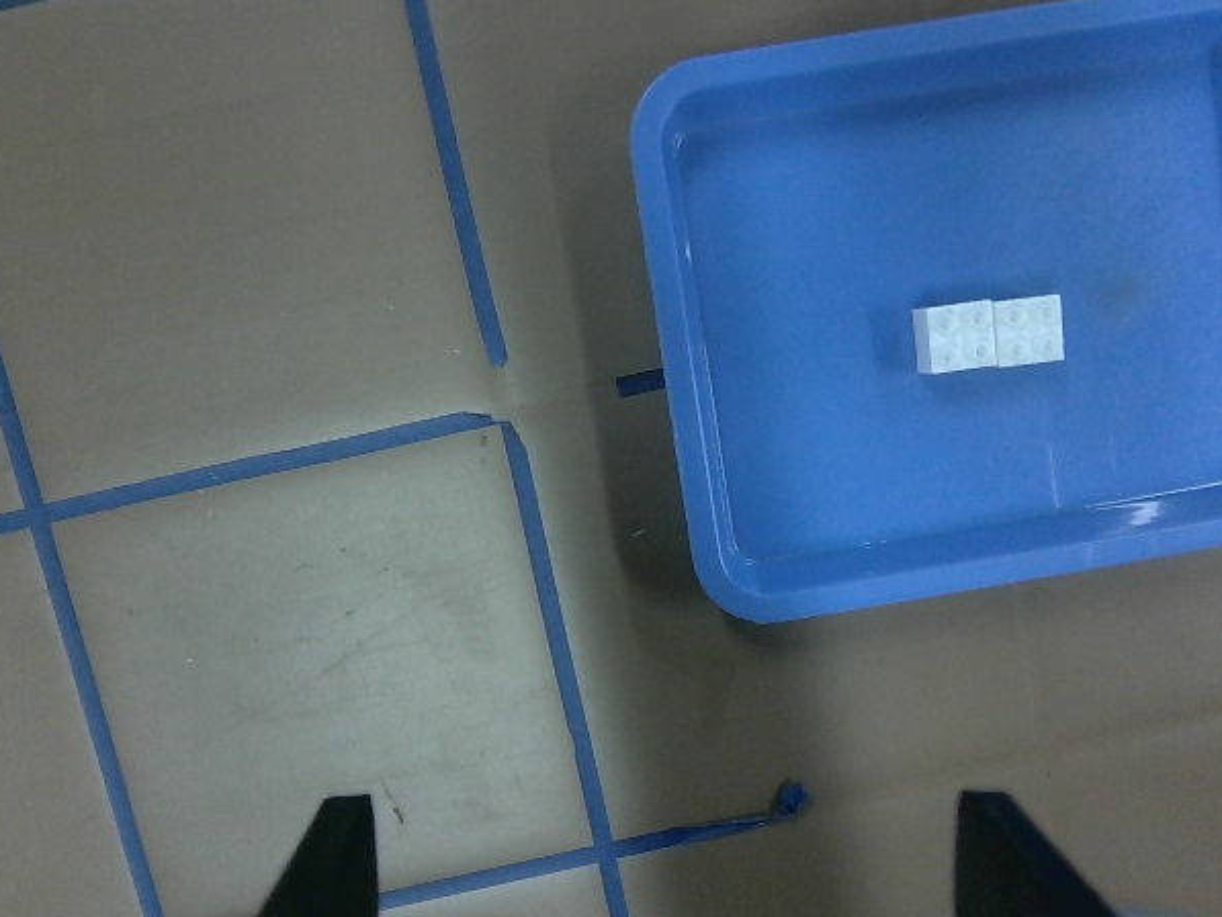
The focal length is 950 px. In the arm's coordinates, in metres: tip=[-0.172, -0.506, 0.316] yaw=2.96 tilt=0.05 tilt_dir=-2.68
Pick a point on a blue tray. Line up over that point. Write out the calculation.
Blue tray: pixel (840, 183)
Going straight down, the gripper lands at: (600, 523)
Gap right in the image ≈ 0.122 m
Gap up in the image ≈ 0.167 m
Image right, in the arm's axes = (cos(yaw), sin(yaw)) = (cos(2.96), sin(2.96)) = (-0.984, 0.181)
Image up, in the arm's axes = (-sin(yaw), cos(yaw)) = (-0.181, -0.984)
Move = gap right × image right + gap up × image up = 0.122 × (-0.984, 0.181) + 0.167 × (-0.181, -0.984) = (-0.150, -0.142) m
New position = tip + move = (-0.172, -0.506) + (-0.150, -0.142) = (-0.322, -0.648) m
Distance to move = √((-0.150)² + (-0.142)²) = 0.207 m
Lined up already (within 0.02 m)? 0.207 ≥ 0.02, so no
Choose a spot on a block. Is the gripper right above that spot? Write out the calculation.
Block: pixel (952, 334)
Going straight down, the gripper lands at: (600, 523)
Gap right in the image ≈ 0.171 m
Gap up in the image ≈ 0.090 m
Image right, in the arm's axes = (cos(yaw), sin(yaw)) = (cos(2.96), sin(2.96)) = (-0.984, 0.181)
Image up, in the arm's axes = (-sin(yaw), cos(yaw)) = (-0.181, -0.984)
Move = gap right × image right + gap up × image up = 0.171 × (-0.984, 0.181) + 0.090 × (-0.181, -0.984) = (-0.185, -0.058) m
New position = tip + move = (-0.172, -0.506) + (-0.185, -0.058) = (-0.357, -0.564) m
Distance to move = √((-0.185)² + (-0.058)²) = 0.194 m
Lined up (within 0.02 m)? 0.194 ≥ 0.02, so no
